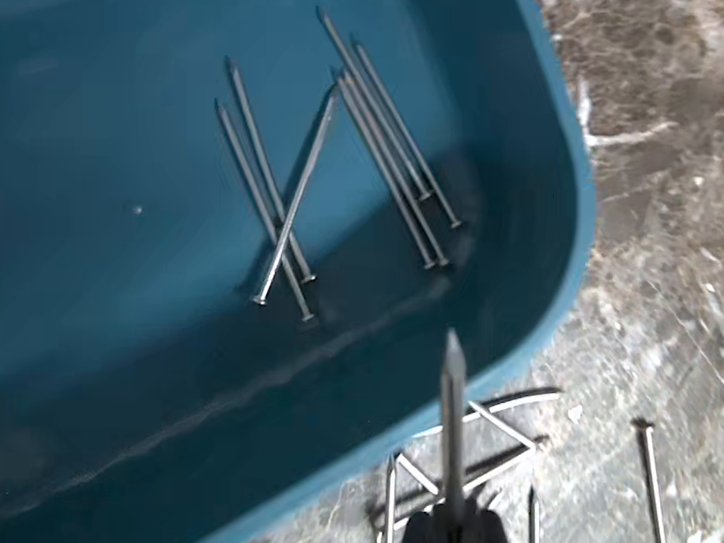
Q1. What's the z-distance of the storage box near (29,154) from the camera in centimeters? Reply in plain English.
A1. Looking through the camera, the storage box near (29,154) is about 18.7 cm away.

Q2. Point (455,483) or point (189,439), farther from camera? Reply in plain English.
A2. Between point (455,483) and point (189,439), the more distant from the lens is point (189,439).

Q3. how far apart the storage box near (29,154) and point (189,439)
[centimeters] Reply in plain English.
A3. Going straight from the storage box near (29,154) to point (189,439) covers 9.6 cm.

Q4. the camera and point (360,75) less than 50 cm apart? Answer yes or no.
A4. Yes

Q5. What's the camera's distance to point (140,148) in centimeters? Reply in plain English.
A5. Point (140,148) appears at a camera distance of 19.1 cm.

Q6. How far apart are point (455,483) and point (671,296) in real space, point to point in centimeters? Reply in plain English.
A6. Going straight from point (455,483) to point (671,296) covers 17.7 cm.

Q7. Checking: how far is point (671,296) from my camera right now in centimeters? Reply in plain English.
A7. Point (671,296) has a depth from the camera of 22.1 cm.

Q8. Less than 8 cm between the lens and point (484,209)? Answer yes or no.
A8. No

